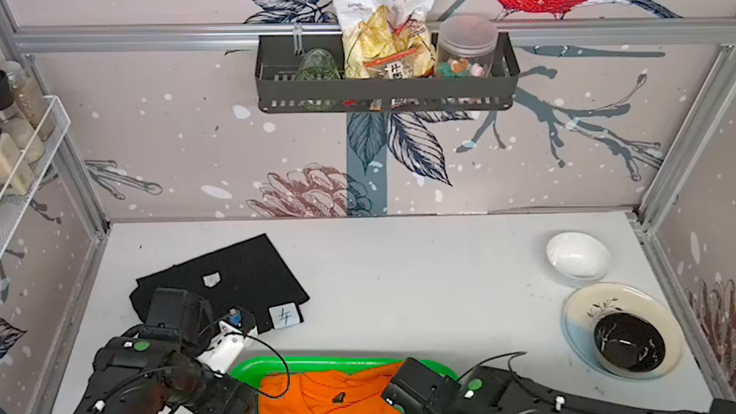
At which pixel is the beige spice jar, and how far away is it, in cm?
(5, 165), 78.4 cm
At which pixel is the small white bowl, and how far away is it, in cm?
(574, 255), 112.7 cm
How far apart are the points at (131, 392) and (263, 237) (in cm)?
67.6
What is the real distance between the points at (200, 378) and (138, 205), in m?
0.659
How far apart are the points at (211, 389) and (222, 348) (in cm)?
5.6
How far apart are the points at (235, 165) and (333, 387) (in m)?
0.537
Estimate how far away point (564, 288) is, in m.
1.095
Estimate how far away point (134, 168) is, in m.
1.188
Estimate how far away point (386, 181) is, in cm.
123.5
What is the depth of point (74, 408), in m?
0.968
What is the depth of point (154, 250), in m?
1.188
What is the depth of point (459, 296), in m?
1.100
